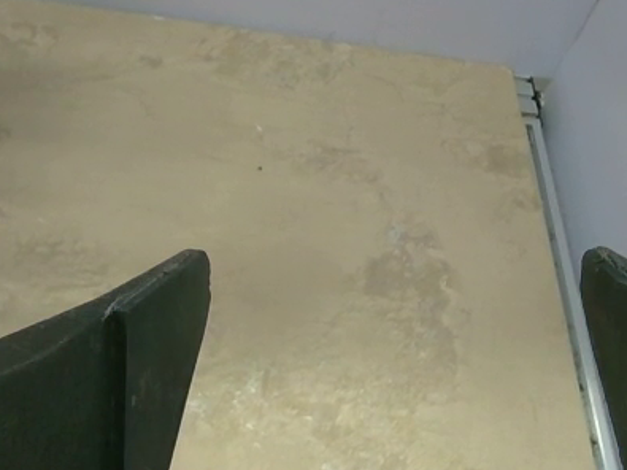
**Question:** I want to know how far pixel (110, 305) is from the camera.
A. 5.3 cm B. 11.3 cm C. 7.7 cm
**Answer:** B

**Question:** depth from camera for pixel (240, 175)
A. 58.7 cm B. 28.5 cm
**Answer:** A

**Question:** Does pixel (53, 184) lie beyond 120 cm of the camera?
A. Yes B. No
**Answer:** B

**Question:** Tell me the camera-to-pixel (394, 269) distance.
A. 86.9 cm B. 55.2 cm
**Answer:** B

